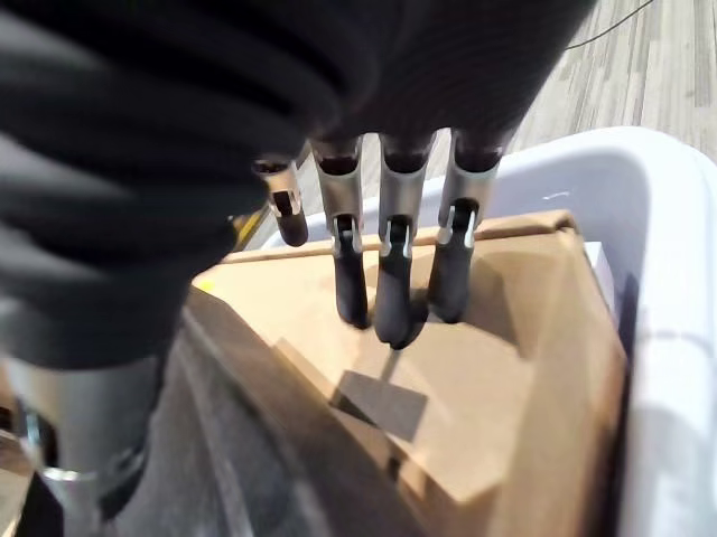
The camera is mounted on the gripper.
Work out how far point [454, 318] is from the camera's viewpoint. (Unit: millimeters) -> approx. 134 mm
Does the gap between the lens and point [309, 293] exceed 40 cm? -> no
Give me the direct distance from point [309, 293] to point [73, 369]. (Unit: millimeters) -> approx. 137 mm
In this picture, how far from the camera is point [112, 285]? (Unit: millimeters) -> approx. 57 mm
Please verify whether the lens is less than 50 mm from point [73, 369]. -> no
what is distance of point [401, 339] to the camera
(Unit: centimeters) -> approx. 13.9 cm
